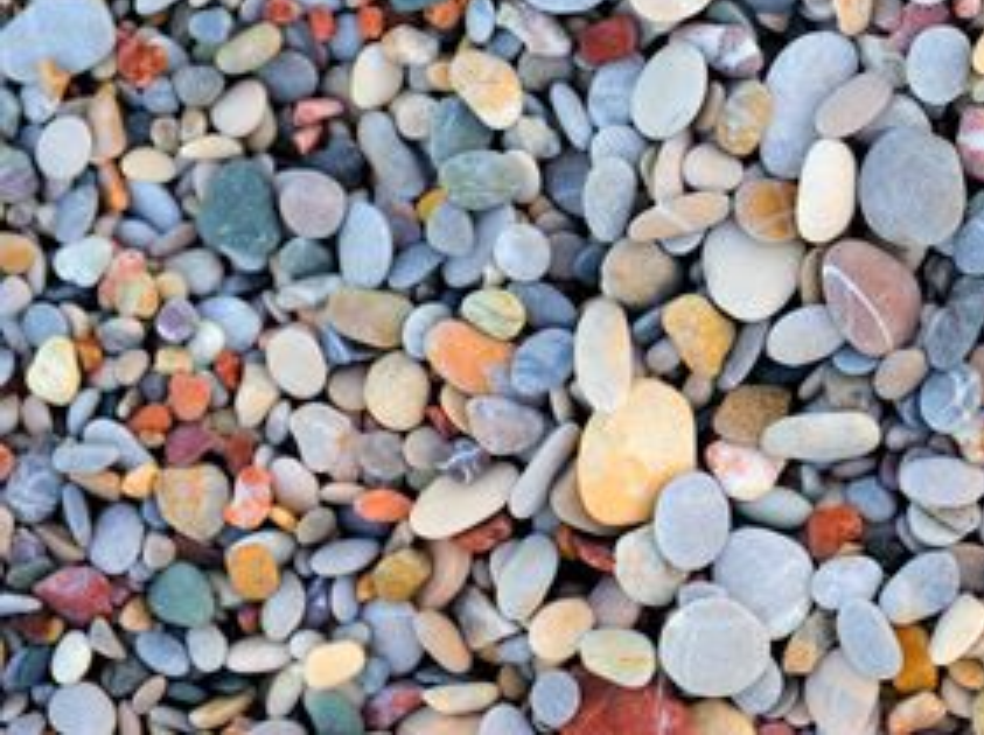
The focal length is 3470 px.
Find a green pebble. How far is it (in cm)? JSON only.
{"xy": [239, 215], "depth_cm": 104.5}
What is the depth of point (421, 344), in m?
1.04
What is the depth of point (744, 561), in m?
1.02
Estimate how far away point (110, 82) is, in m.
1.06
